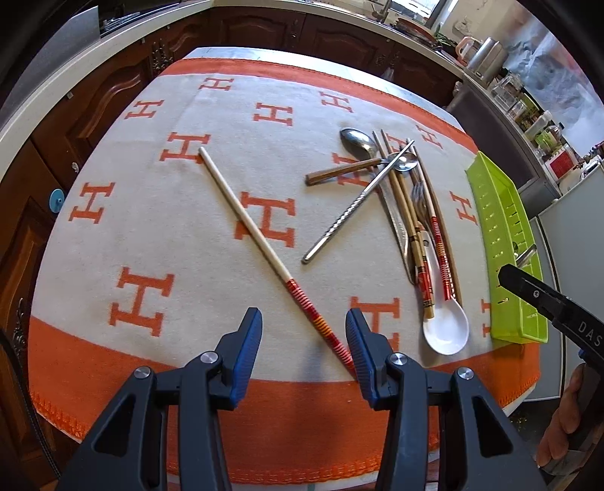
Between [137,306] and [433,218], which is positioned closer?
[137,306]

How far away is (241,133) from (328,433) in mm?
275

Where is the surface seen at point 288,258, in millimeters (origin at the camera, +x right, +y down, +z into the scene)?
(-9, 2, 171)

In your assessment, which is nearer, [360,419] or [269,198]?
[360,419]

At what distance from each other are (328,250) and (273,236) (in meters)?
0.04

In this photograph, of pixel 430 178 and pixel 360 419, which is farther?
pixel 430 178

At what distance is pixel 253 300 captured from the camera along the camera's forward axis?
0.15m

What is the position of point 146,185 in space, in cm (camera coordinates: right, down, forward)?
(-13.6, -6.3, 16.5)

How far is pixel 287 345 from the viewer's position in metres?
0.15

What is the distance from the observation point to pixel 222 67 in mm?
270

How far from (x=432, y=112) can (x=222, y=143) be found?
0.48 metres

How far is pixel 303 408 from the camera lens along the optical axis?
131 millimetres

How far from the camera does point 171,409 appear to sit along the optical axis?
0.362 ft

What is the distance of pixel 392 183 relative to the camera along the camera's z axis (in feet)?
0.74

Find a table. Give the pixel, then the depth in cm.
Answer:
(113, 226), 14.5 cm

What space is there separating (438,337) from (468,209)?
208mm

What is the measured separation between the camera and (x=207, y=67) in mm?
264

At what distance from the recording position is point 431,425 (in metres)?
0.14

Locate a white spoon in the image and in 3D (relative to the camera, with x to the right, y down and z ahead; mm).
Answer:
(446, 324), at (124, 58, 164)
